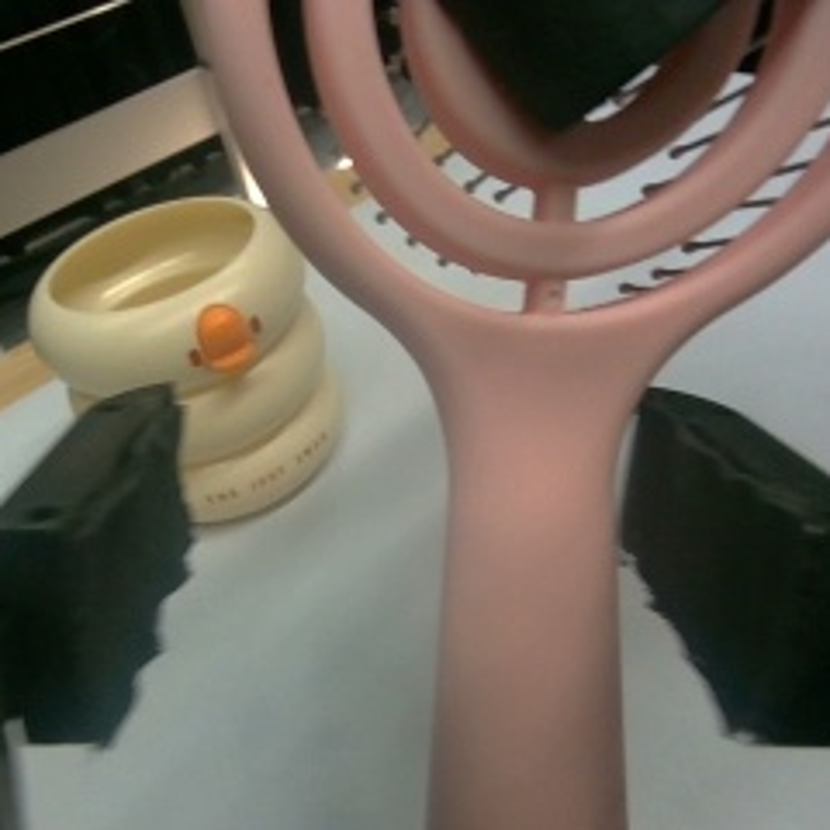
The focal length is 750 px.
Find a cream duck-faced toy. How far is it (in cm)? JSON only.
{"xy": [171, 302], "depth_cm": 24.2}
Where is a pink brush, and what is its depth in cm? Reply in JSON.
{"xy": [537, 371], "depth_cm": 8.8}
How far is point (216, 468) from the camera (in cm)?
27.8
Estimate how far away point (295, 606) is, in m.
0.264
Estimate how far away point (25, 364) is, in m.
0.463
